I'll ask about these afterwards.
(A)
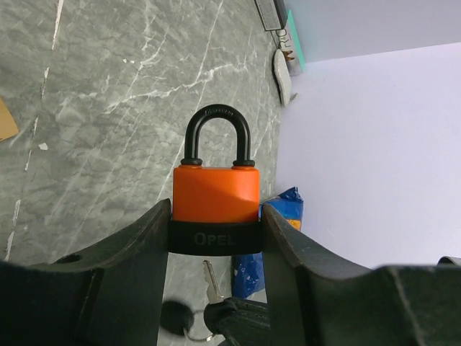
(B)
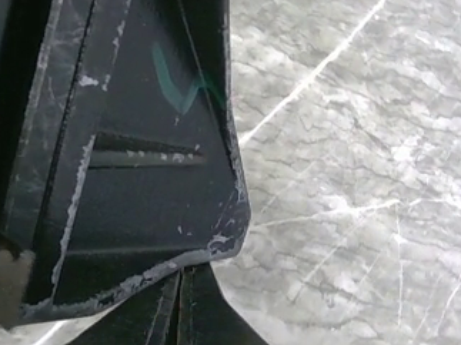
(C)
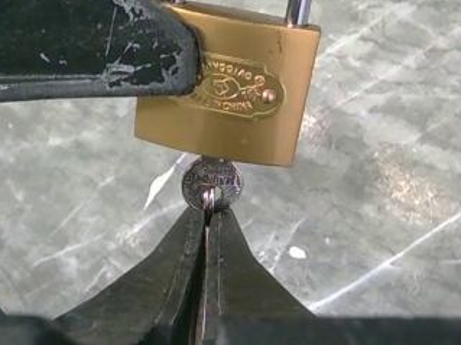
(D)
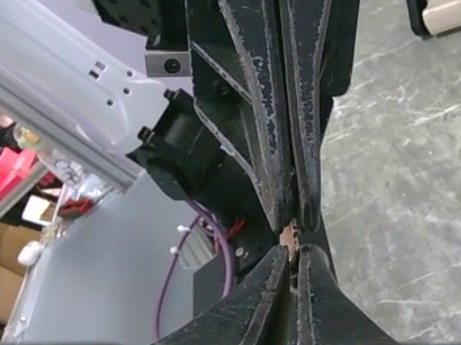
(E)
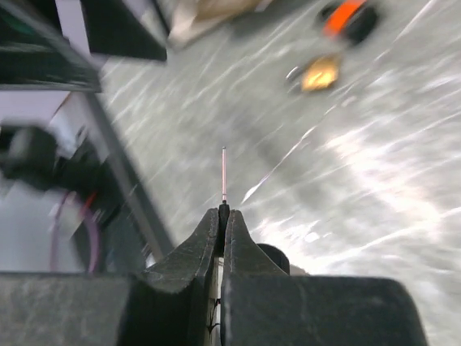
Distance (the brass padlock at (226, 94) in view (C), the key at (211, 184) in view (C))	2.7 cm
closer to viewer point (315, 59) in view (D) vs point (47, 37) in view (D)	point (315, 59) in view (D)
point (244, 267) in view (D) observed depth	51.0 cm
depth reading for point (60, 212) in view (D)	102.5 cm
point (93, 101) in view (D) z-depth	47.2 cm
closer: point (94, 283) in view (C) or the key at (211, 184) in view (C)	the key at (211, 184) in view (C)
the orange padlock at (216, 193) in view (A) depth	12.9 cm
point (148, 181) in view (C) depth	31.5 cm
